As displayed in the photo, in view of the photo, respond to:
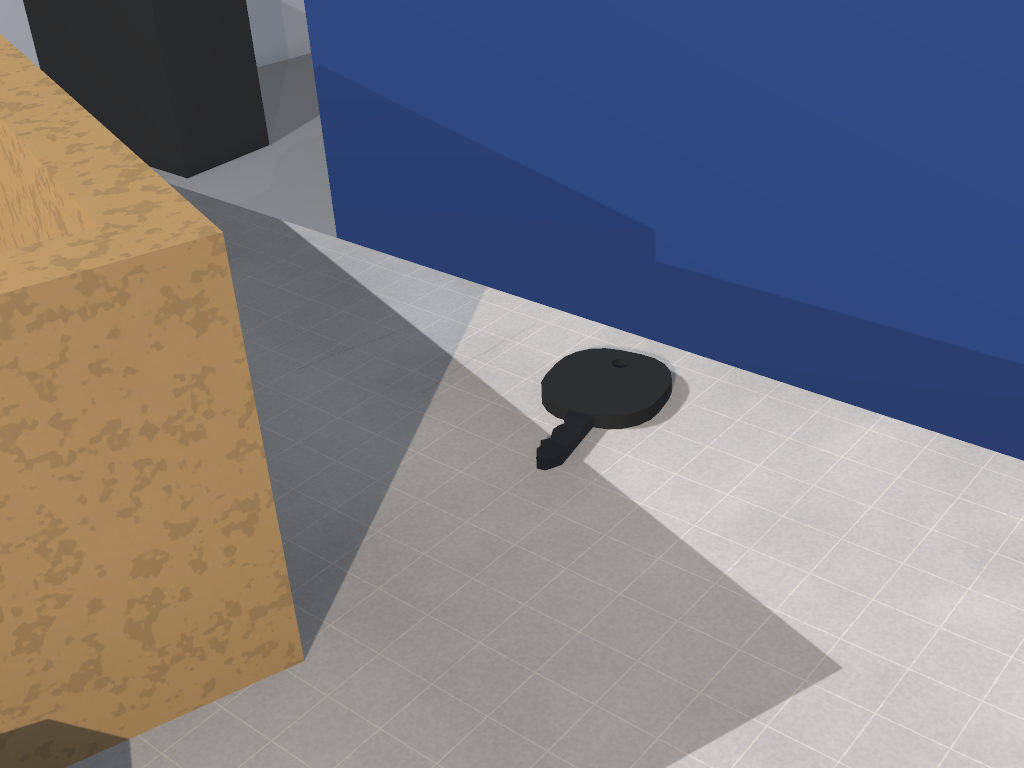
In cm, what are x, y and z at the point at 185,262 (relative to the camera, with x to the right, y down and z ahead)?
(-4.2, -1.6, 16.3)

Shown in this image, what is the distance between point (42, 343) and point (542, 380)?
0.127m

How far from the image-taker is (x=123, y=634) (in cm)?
18.2

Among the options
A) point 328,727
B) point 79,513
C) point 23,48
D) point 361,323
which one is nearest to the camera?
point 79,513

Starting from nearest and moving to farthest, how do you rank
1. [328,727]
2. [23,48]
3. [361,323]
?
1. [328,727]
2. [361,323]
3. [23,48]

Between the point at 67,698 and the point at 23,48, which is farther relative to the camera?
the point at 23,48

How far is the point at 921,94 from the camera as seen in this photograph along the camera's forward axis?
578 millimetres

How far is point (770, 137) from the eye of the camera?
63.9 cm

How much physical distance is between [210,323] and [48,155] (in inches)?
1.86

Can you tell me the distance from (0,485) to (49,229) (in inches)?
2.23

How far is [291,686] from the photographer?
198 millimetres

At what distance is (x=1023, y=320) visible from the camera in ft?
1.950

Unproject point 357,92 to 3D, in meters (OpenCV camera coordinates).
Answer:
(-0.101, -0.190, 0.824)

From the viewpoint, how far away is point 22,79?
22.9cm

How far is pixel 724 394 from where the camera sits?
0.868 feet

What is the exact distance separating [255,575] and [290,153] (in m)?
2.988

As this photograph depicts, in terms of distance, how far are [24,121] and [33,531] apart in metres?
0.076

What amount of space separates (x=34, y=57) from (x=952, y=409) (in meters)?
3.138

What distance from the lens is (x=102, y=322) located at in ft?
0.527

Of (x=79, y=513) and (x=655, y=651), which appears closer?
(x=79, y=513)

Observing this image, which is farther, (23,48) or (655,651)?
(23,48)

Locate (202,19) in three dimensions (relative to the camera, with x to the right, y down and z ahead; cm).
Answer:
(-70.2, -82.7, 287.2)

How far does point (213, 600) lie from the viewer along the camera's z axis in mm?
188
